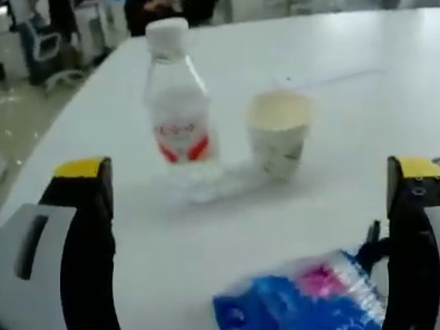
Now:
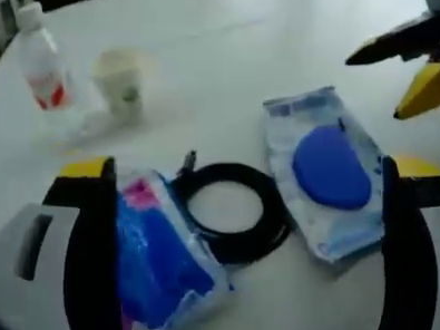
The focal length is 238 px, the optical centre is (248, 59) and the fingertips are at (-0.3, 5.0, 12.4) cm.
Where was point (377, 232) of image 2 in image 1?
out of view
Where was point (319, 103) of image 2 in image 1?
out of view
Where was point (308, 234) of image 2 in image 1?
out of view
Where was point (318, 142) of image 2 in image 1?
out of view
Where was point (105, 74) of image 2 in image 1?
[273, 127]
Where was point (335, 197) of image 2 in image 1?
out of view
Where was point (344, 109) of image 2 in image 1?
out of view
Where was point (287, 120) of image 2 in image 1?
out of view
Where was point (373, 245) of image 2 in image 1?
out of view
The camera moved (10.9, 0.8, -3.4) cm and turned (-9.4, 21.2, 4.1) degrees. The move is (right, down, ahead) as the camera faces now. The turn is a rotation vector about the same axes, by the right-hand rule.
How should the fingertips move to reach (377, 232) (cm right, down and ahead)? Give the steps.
Match in image 1: out of view, so can't triangulate
Depth by eye ≈ 14.3 cm
Right of the camera ≈ 11.3 cm
Down from the camera ≈ 15.2 cm
Offset = (right, down, depth) - fingertips = (11.3, 15.2, 14.3) - (-0.3, 5.0, 12.4) = (11.6, 10.2, 1.9) cm
Between the fingers? no
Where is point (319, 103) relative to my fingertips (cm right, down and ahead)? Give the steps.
Match in image 1: out of view, so can't triangulate
Depth by eye ≈ 29.1 cm
Right of the camera ≈ 9.1 cm
Down from the camera ≈ 5.6 cm
Offset = (right, down, depth) - fingertips = (9.1, 5.6, 29.1) - (-0.3, 5.0, 12.4) = (9.4, 0.6, 16.7) cm
Between the fingers? no
